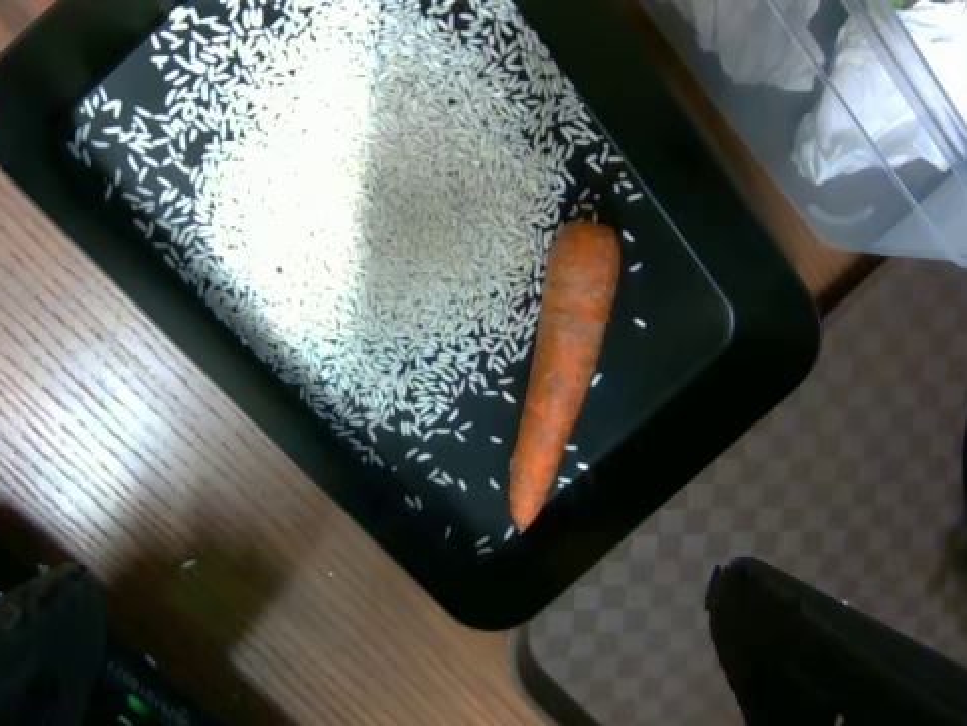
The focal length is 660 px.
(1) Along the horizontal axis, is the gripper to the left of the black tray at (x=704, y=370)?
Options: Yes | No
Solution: Yes
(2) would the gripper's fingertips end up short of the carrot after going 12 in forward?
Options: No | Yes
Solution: No
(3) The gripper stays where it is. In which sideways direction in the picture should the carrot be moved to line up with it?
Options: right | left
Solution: left
